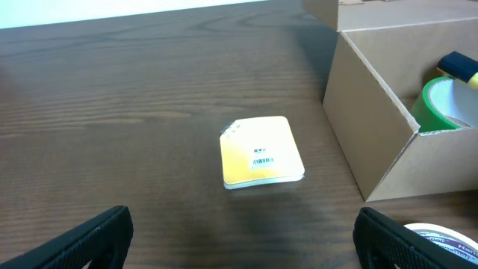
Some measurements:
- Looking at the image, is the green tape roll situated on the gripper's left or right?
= right
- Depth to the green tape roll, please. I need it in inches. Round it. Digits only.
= 11
